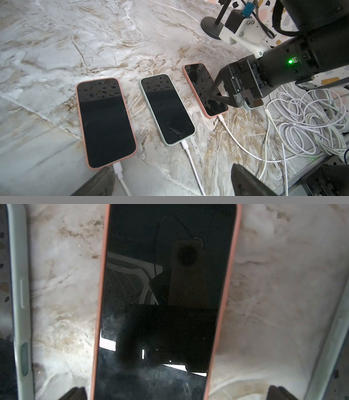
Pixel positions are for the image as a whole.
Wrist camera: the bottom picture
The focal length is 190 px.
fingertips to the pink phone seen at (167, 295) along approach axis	0.04 m
